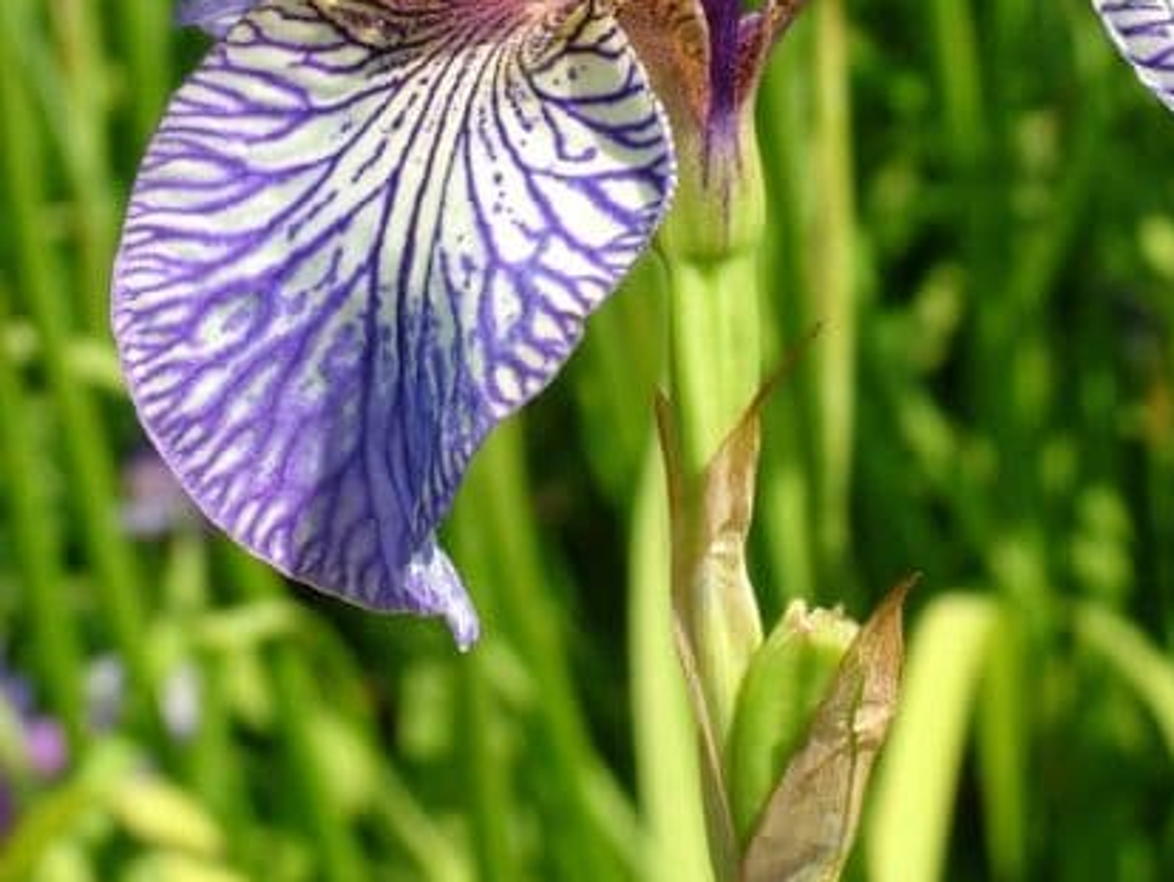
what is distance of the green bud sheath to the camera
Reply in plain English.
Close to 208 millimetres.

